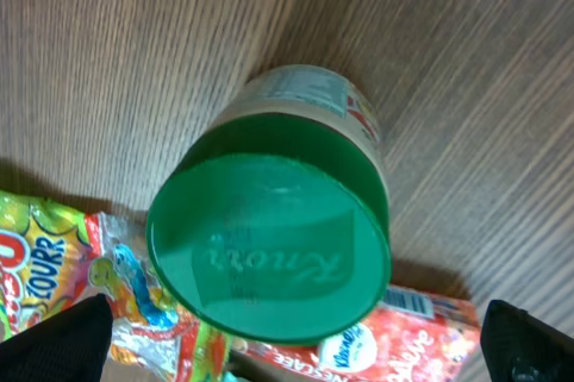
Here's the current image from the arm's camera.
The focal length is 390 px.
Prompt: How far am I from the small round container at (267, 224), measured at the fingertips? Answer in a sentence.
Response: Distance is 2.4 cm.

